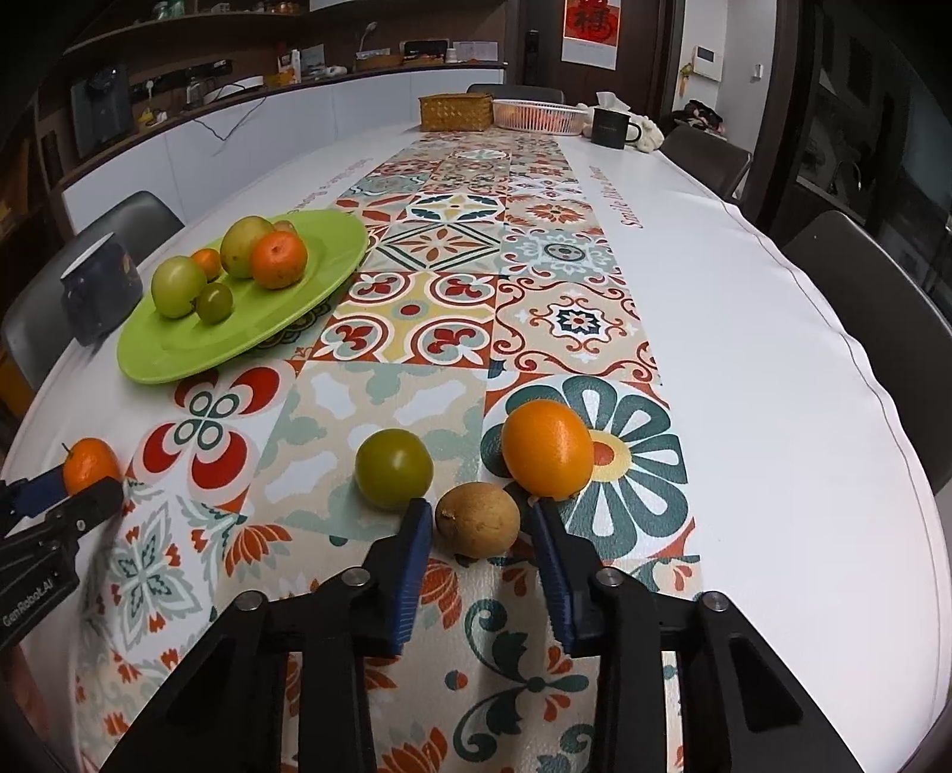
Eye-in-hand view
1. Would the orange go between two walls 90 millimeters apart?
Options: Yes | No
Yes
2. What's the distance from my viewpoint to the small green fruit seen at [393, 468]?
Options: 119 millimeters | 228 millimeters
119 millimeters
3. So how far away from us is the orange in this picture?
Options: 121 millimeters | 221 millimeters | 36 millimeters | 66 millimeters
121 millimeters
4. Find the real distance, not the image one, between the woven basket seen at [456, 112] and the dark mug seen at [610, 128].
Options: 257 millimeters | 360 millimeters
360 millimeters
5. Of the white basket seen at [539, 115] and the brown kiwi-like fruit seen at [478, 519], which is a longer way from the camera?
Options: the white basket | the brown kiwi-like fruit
the white basket
